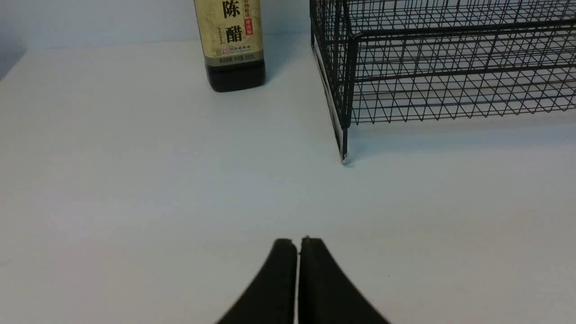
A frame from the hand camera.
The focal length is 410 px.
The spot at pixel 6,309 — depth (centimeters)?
The camera is 26.5 cm from the spot at pixel 6,309.
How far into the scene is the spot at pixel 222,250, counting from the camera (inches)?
That's 11.6 in.
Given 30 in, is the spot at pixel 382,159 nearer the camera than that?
Yes
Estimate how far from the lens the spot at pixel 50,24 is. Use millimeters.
About 517 mm.
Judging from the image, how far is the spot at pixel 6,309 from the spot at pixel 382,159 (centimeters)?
30.1 cm or so.
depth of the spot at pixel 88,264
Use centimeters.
Depth: 29.0 cm.
